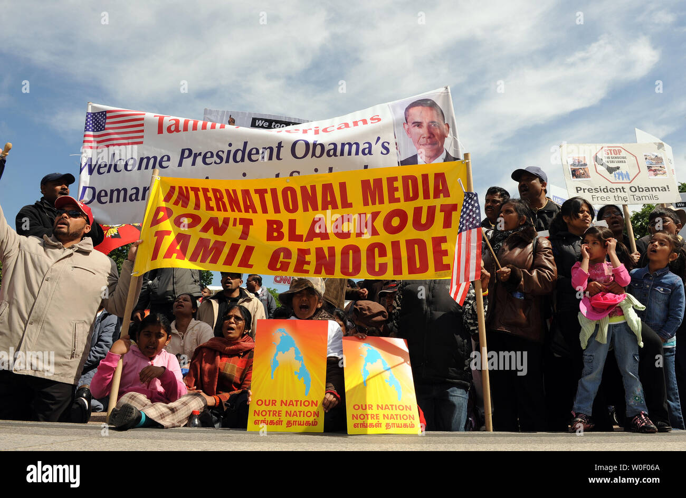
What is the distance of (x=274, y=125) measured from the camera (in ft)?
33.6

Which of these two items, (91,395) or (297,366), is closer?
(297,366)

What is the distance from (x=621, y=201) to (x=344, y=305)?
4023mm

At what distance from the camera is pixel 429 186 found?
5.49 meters

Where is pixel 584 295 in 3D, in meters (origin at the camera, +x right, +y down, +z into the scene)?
(2.21, 0.43, 5.40)

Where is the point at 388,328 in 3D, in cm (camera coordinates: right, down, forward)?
(45, 79, 584)

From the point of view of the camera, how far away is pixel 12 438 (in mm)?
3465

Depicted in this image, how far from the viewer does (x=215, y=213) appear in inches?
222

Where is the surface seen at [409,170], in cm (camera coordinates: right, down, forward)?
(63, -74, 556)

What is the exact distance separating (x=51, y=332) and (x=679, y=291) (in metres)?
5.67

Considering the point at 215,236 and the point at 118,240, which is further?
the point at 118,240

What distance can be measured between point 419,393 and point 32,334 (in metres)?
3.46

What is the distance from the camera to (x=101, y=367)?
204 inches

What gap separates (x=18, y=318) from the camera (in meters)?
5.13

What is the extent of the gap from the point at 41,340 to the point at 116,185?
2.30 metres

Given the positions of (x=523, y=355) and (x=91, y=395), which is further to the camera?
(x=91, y=395)

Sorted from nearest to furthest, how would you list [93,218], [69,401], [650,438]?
[650,438], [69,401], [93,218]

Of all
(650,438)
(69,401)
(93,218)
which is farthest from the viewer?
(93,218)

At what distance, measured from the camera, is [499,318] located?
564 centimetres

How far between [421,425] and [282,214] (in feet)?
7.57

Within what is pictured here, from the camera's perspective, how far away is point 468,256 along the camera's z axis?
17.4 feet

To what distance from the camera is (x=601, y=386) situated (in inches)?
220

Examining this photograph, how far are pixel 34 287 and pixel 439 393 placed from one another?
3.76 m
